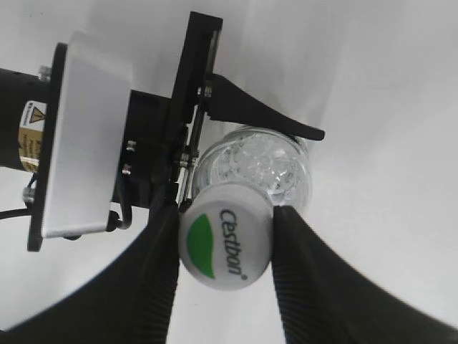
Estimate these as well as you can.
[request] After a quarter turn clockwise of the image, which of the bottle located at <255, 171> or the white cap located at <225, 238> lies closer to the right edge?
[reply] The bottle
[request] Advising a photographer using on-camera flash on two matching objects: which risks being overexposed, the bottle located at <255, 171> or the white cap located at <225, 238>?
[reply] The white cap
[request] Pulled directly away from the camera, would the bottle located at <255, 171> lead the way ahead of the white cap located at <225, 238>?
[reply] Yes
